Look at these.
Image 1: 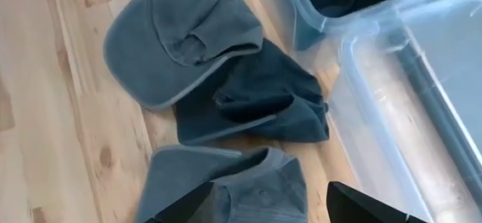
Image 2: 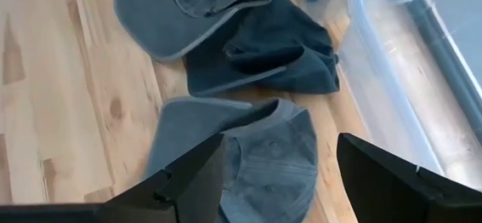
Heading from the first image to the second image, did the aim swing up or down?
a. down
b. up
a.
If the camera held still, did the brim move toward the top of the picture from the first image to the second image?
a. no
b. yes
b.
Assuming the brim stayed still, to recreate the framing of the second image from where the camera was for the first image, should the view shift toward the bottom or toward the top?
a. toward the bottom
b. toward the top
a.
